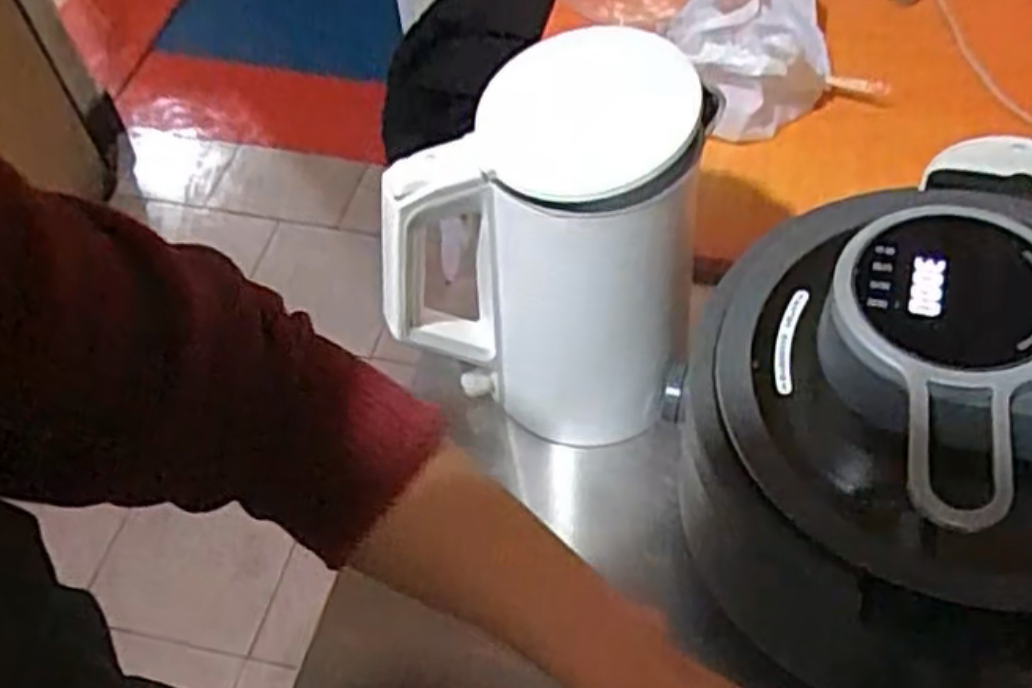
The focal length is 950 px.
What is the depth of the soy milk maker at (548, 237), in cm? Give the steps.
Edge pixels: (577, 28), (577, 450)
Physical size ≈ 26.6 cm
Size in the image = 450 - 28 = 422 px
Distance = focal length · physical size / size in the image = 950 · 26.6 / 422 = 59.9 cm
